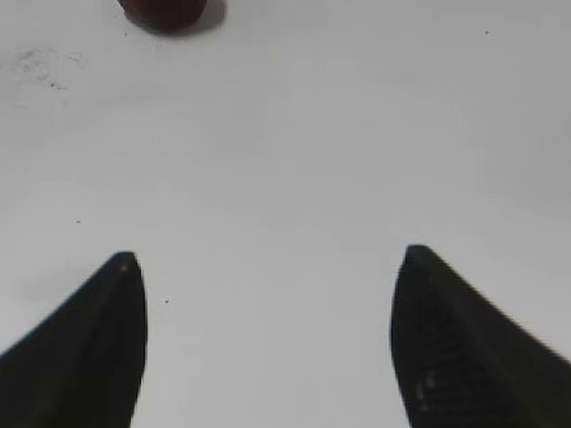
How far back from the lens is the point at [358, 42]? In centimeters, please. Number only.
42.5
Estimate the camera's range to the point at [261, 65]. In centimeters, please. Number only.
41.2
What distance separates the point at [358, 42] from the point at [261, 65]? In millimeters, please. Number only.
70
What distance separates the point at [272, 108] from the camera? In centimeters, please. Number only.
38.9
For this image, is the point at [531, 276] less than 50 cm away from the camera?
yes
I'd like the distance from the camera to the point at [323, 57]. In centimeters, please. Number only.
41.6
